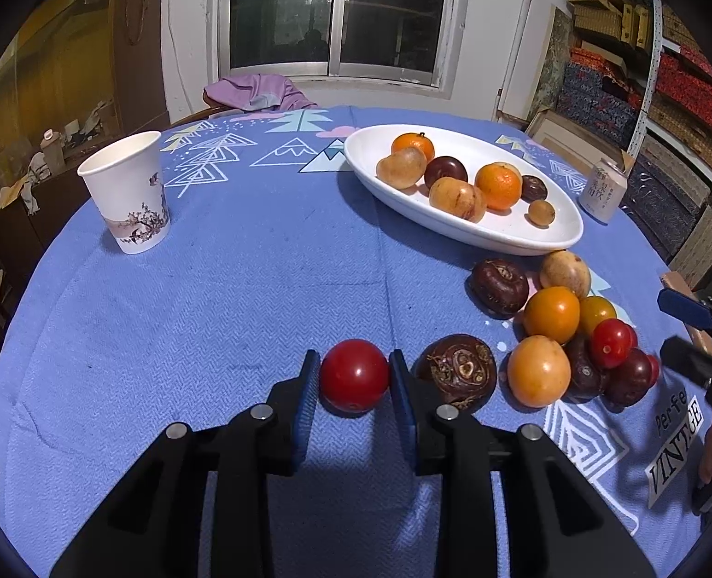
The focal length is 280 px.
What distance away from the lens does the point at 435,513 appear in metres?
0.091

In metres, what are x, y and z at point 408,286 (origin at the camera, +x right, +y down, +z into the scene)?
(0.033, -0.001, 0.178)

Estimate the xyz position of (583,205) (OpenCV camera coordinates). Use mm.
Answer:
(351, -129, 319)

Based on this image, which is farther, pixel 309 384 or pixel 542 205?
pixel 542 205

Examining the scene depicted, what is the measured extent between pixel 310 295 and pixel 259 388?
2.51 inches

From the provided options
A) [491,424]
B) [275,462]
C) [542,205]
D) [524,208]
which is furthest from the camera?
[524,208]

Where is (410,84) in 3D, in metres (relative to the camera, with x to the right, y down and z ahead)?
(0.276, -1.024, 1.131)

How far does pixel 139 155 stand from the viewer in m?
0.134

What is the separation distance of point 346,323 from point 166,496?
125 mm

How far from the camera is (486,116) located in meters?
1.227

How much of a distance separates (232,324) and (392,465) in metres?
0.111

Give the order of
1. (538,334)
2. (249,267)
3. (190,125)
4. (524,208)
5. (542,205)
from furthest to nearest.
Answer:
(190,125) → (524,208) → (542,205) → (249,267) → (538,334)

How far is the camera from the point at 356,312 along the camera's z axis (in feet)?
0.528

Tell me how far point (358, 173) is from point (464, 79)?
141.8cm

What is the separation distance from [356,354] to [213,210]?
0.629 ft

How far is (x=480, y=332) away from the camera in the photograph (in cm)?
15.9

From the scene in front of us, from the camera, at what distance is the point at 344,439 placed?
114 millimetres

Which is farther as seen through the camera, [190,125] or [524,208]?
[190,125]

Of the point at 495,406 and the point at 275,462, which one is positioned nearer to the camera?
the point at 275,462

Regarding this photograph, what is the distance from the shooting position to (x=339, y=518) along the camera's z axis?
8.8 centimetres

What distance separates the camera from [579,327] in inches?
5.81

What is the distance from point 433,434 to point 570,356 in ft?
0.395

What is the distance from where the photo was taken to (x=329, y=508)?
0.299 ft
